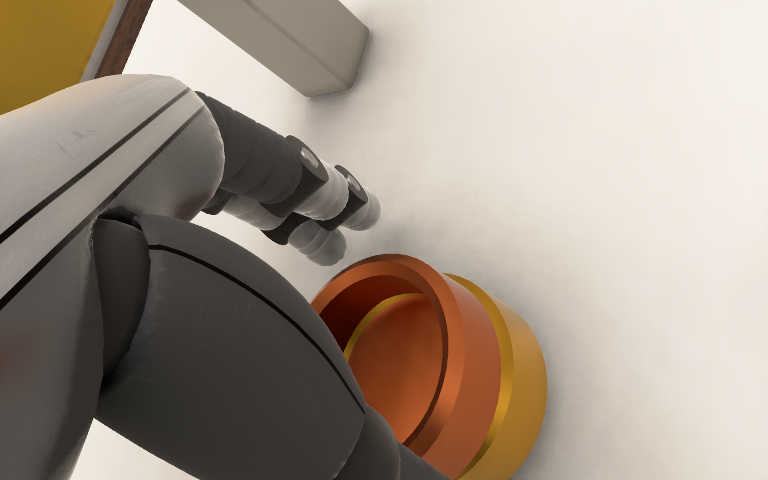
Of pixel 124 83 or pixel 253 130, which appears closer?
pixel 124 83

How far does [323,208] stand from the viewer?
18.3 centimetres

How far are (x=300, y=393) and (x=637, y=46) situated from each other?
0.16 meters

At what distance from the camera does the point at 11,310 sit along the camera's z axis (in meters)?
0.06

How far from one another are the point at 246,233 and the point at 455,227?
110 millimetres

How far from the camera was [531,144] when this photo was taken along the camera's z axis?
0.21 m

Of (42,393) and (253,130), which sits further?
(253,130)

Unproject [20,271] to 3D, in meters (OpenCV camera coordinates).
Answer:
(-0.036, 0.003, 0.066)

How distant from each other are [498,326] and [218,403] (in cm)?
9.6

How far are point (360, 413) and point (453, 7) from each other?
0.20m

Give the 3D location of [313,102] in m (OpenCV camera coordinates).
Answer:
(-0.031, -0.060, 0.293)

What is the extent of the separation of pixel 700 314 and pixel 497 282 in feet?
0.19

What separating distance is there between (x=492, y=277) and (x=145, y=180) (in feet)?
0.40

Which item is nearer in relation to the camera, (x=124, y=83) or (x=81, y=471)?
(x=124, y=83)

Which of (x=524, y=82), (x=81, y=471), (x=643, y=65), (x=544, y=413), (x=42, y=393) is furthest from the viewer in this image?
(x=81, y=471)

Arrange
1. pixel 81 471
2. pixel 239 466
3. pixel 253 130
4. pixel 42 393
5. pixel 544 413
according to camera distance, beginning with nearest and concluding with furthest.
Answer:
1. pixel 42 393
2. pixel 239 466
3. pixel 253 130
4. pixel 544 413
5. pixel 81 471

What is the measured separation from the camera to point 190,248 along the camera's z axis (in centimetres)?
8.6

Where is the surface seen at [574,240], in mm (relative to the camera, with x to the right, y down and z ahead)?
(53, 0, 184)

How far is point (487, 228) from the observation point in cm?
20.5

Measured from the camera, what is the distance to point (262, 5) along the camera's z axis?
243 mm

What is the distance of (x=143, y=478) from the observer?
266mm

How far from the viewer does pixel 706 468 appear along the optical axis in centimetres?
14.3

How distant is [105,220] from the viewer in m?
0.09
